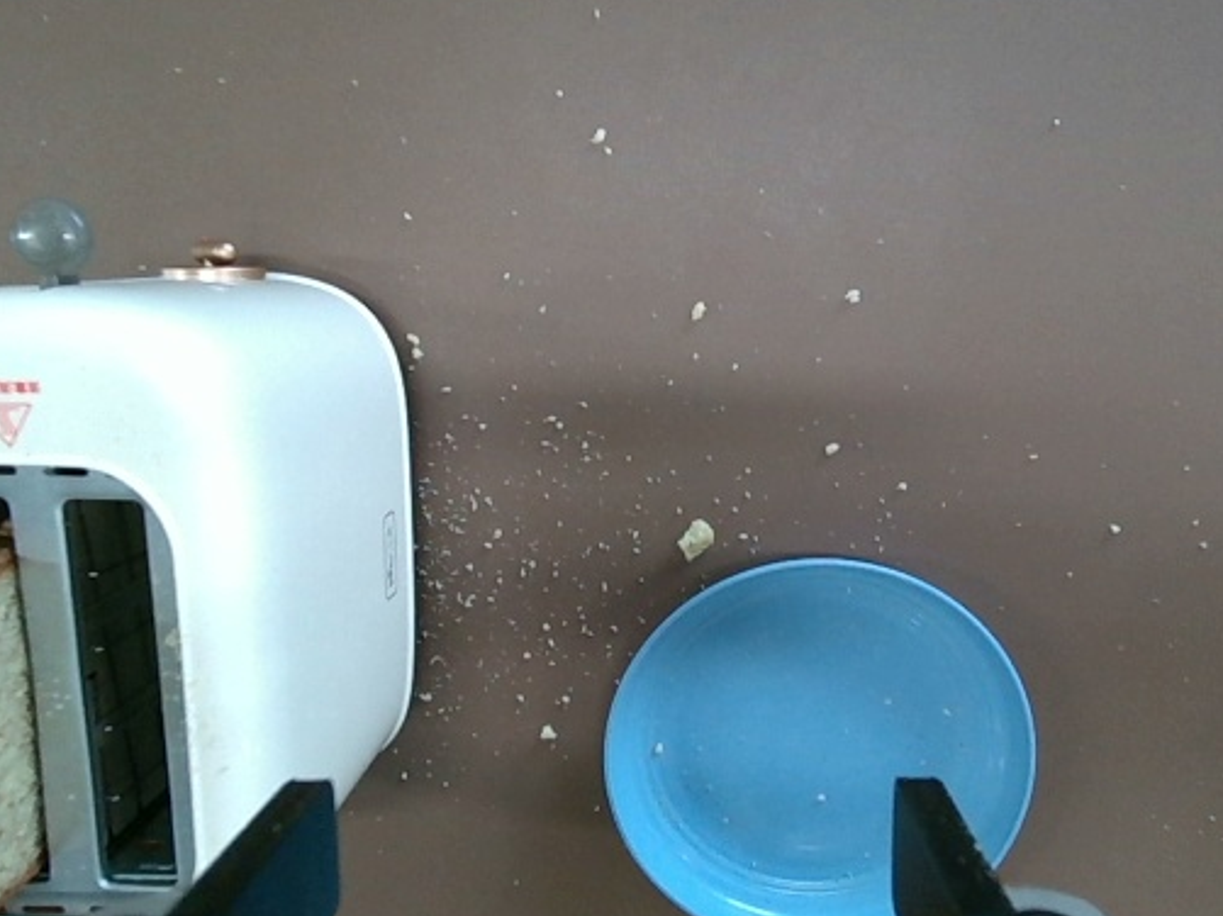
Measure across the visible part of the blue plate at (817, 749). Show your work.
Actual size ≈ 19.7 cm
Opposite edges: (647, 873), (987, 628)
Apparent size = √((987 − 647)² + (873 − 628)²) = 419 px
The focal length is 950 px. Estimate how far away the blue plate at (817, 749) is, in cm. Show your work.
Distance = focal length × actual size / apparent size = 950 × 19.7 / 419 = 44.7 cm
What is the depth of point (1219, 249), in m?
0.41
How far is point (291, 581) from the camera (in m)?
0.31
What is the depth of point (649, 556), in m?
0.44
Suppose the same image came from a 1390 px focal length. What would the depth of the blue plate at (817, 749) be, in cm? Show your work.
Distance = focal length × actual size / apparent size = 1390 × 19.7 / 419 = 65.4 cm
